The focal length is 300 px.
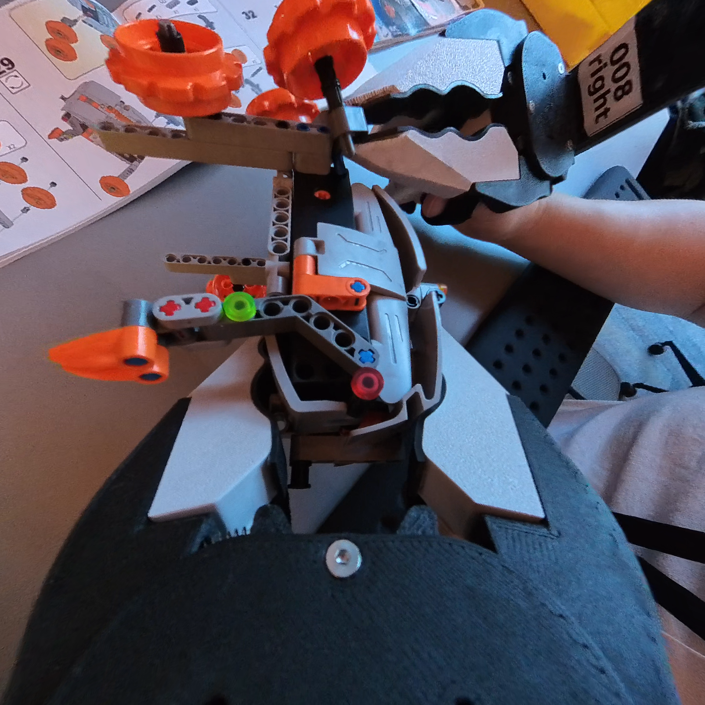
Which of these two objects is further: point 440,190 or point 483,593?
point 440,190

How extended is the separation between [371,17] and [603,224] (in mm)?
256

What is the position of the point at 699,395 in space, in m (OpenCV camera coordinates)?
(0.261, 0.032, 0.222)

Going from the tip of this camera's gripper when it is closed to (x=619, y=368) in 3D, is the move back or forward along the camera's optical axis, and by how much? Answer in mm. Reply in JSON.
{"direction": "forward", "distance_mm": 1305}

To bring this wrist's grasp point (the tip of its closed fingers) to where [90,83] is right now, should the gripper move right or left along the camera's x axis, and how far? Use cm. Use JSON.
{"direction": "left", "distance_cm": 16.4}

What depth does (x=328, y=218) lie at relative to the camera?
11.3 centimetres

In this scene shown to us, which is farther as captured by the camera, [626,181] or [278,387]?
[626,181]

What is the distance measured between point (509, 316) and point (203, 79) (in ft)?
0.844

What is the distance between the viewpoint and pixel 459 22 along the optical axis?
0.440 feet

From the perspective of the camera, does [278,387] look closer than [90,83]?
Yes

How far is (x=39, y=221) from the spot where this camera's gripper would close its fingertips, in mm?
192

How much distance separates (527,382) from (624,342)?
1765 mm

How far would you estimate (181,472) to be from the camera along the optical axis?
0.225ft

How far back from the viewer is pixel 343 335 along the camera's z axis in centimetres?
8.3

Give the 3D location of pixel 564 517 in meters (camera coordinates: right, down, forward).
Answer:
(0.043, 0.033, 0.059)

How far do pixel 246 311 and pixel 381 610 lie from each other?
0.223ft

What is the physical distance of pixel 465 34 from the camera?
13.6cm

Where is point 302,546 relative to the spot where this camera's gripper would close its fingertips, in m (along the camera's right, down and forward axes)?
(-0.008, 0.048, -0.101)

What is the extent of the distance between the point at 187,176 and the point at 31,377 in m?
0.156

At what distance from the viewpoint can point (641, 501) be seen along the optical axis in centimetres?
19.8

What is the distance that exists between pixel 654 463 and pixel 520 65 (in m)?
0.262

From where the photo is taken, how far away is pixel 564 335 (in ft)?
0.920

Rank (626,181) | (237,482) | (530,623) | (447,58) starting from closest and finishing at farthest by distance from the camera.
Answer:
(530,623)
(237,482)
(447,58)
(626,181)

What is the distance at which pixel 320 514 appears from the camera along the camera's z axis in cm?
19.3

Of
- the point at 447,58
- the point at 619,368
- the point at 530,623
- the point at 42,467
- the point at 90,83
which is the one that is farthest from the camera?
the point at 619,368

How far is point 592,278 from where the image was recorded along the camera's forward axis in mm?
281

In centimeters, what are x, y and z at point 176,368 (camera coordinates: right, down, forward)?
(-10.8, 1.0, 18.2)
